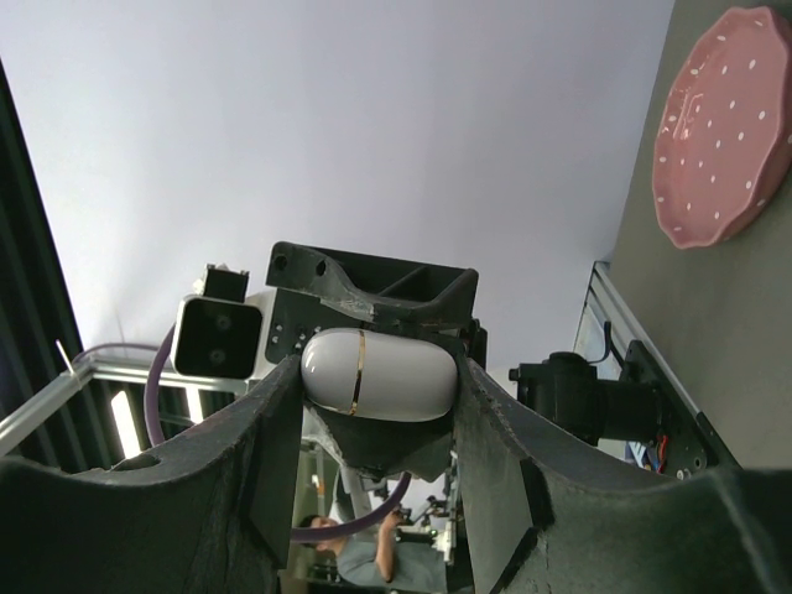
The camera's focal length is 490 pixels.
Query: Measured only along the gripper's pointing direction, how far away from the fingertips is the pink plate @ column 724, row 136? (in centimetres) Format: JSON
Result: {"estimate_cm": 29.3}
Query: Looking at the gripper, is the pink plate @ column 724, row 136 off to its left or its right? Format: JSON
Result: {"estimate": "right"}
